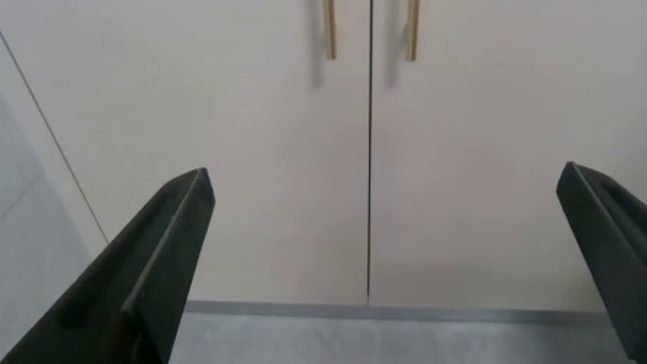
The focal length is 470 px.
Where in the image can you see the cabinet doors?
(371,111)

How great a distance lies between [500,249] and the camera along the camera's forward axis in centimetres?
66.5

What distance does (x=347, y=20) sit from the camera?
0.478 meters

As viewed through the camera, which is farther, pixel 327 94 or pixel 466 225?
pixel 466 225

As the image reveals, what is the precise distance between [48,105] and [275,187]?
0.926 ft

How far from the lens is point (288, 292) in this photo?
75.9cm

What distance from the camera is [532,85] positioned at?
505mm

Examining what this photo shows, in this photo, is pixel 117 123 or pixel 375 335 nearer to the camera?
pixel 117 123

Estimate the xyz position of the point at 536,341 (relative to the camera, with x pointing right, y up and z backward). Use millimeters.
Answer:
(387, -291, -811)

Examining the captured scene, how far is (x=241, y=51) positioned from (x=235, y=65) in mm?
19

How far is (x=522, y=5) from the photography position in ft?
1.488

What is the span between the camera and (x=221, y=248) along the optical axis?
0.701m

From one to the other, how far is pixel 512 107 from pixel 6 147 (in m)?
0.595

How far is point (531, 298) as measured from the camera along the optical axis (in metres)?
0.728

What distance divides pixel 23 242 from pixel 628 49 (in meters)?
0.742

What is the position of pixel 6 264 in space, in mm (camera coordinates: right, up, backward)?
(-384, -100, -577)

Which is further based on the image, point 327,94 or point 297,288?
point 297,288

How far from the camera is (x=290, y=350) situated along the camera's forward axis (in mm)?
821
